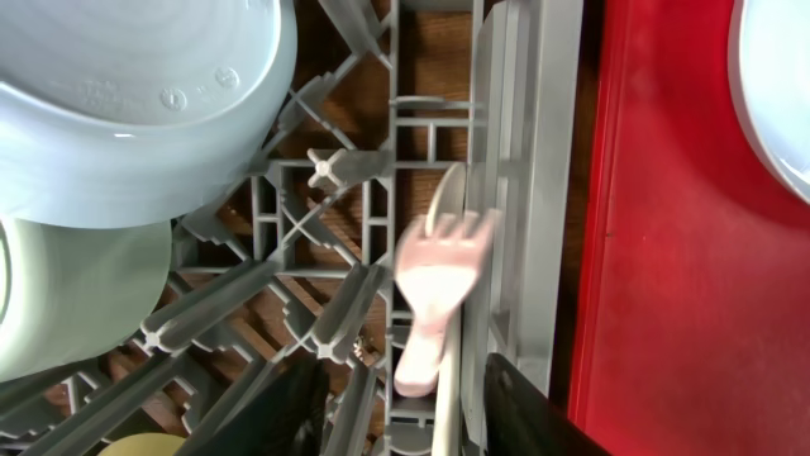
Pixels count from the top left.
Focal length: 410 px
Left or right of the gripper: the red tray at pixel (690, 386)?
Right
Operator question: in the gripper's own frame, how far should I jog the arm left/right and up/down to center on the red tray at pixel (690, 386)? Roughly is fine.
Right by 0.15 metres, then down by 0.09 metres
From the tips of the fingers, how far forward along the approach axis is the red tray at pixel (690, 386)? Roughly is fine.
0.08 metres
